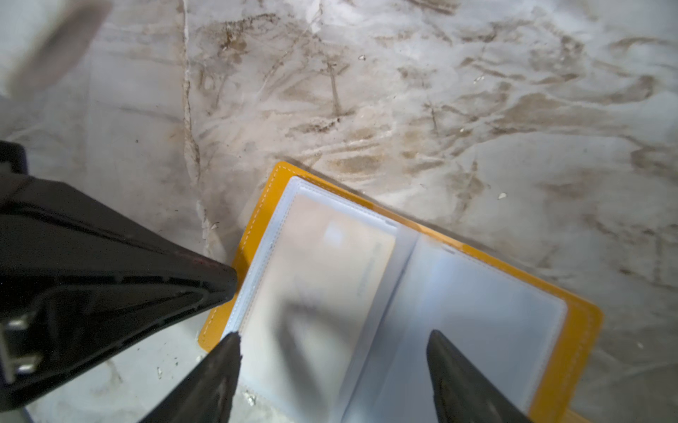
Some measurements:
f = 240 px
Could you work out the distance between the spot at pixel 422,397 and the spot at pixel 54,127?
A) 17 cm
B) 28 cm
B
How much distance separates the camera from the spot at pixel 513,253?
A) 11 cm
B) 6 cm
A
Guess how far the spot at pixel 152,32 is from the lens.
A) 17 cm
B) 175 cm
C) 80 cm
D) 37 cm
A
The spot at pixel 522,308 closer than 20 cm to the lens?
A) Yes
B) No
A
Say the depth of the spot at pixel 54,127.
A) 17 cm
B) 5 cm
C) 9 cm
D) 3 cm
A
30 cm — is the spot at pixel 422,397 closer than that to the camera?
A) No
B) Yes
B
